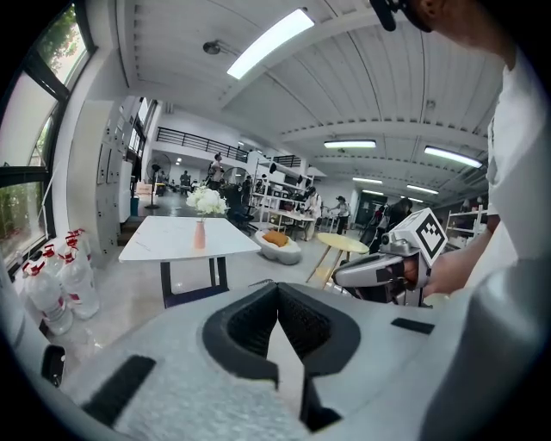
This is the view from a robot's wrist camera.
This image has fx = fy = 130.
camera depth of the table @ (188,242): 0.6 m
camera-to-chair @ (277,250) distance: 2.0 m
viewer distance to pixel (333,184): 4.6 m
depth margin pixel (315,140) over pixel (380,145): 0.8 m
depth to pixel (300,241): 3.4 m
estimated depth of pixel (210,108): 2.2 m
